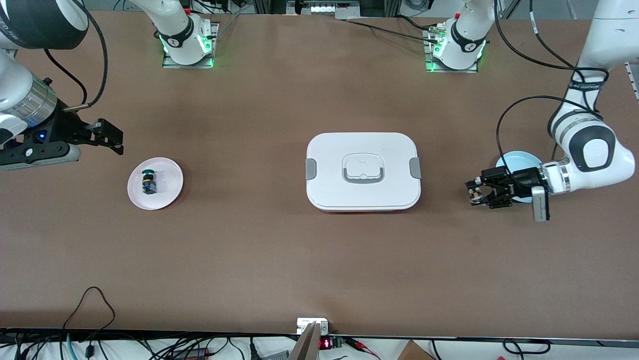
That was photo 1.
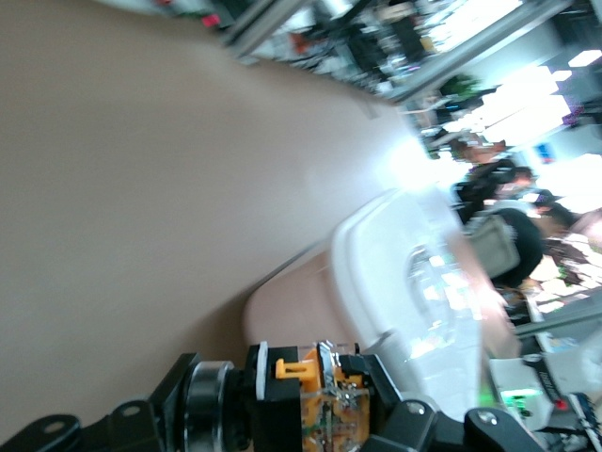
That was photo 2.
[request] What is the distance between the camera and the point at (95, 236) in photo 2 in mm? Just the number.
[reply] 293
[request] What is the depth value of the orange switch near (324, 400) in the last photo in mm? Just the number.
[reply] 122
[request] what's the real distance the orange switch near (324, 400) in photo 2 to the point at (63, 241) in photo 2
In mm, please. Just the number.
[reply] 246
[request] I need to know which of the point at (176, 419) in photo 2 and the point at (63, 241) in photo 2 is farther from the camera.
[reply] point at (63, 241) in photo 2
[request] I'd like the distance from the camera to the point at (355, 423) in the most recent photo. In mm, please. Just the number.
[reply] 124
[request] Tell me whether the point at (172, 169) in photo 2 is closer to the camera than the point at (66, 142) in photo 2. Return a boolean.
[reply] false
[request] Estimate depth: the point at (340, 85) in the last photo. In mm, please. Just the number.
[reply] 1074
